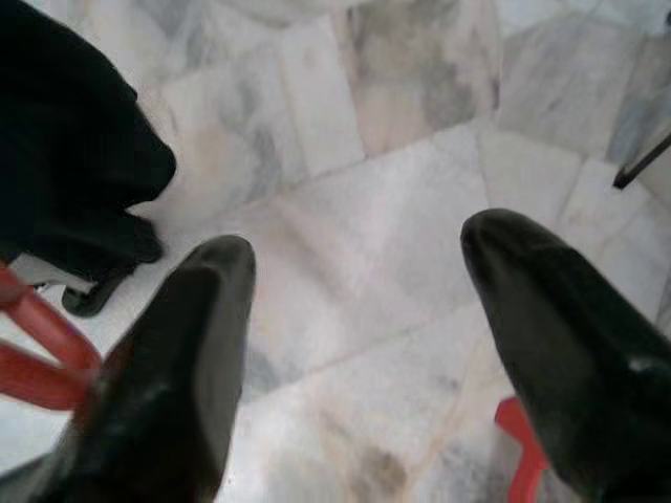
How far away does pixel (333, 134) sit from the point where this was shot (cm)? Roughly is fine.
82 centimeters.

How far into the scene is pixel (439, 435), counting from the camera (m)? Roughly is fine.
0.75 meters.

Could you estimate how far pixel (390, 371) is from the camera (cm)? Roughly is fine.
76 centimeters.

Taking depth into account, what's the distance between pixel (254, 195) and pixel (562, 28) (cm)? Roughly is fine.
74 centimeters.

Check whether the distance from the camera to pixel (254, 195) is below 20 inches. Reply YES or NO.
NO.

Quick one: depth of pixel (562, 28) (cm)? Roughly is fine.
90 centimeters.

